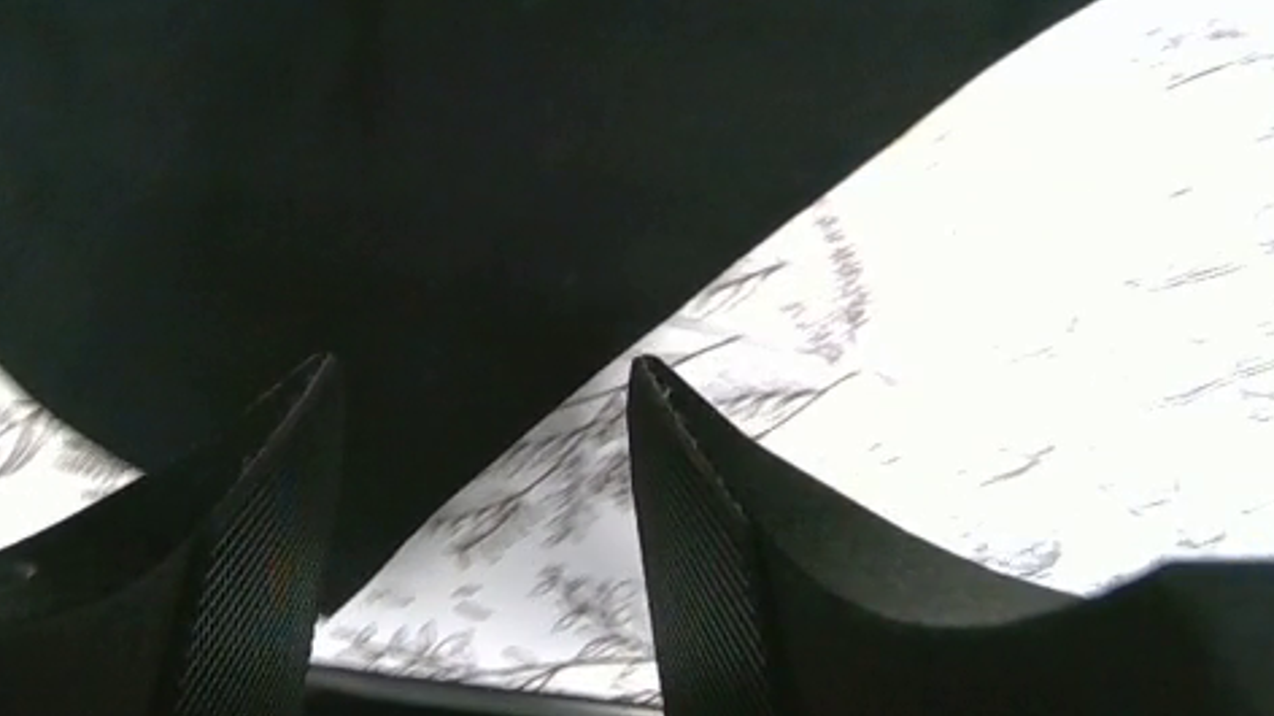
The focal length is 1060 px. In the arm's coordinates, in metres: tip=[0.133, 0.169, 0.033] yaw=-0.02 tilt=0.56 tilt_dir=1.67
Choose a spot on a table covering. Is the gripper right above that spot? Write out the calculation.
Table covering: pixel (1140, 263)
Going straight down, the gripper lands at: (495, 319)
Offset right in the picture ≈ 0.100 m
Offset up in the picture ≈ 0.012 m
Picture right, in the arm's axes = (cos(yaw), sin(yaw)) = (cos(-0.02), sin(-0.02)) = (1.000, -0.020)
Picture up, in the arm's axes = (-sin(yaw), cos(yaw)) = (0.020, 1.000)
Move = offset right × picture right + offset up × picture up = 0.100 × (1.000, -0.020) + 0.012 × (0.020, 1.000) = (0.100, 0.010) m
Goal = tip + move = (0.133, 0.169) + (0.100, 0.010) = (0.233, 0.179) m
Length of the move = √(0.100² + 0.010²) = 0.100 m
Lined up (within 0.02 m)? 0.100 ≥ 0.02, so no
